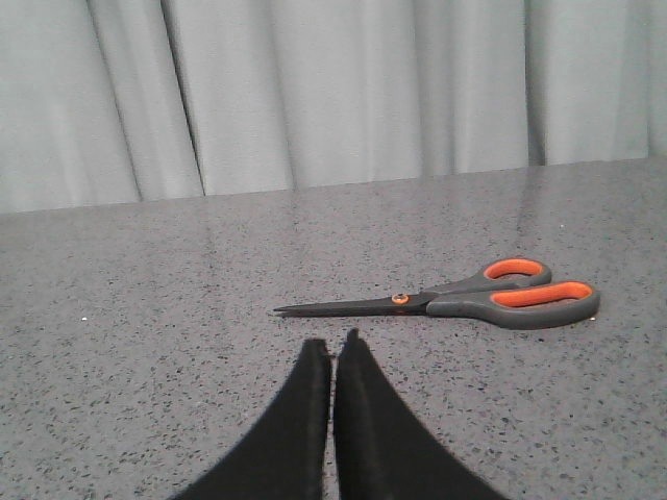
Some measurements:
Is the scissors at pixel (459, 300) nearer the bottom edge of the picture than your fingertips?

no

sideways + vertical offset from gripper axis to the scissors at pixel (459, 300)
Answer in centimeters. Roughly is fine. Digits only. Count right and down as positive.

(8, 8)

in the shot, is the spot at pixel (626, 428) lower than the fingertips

yes

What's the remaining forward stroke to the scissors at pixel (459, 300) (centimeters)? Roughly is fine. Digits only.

18

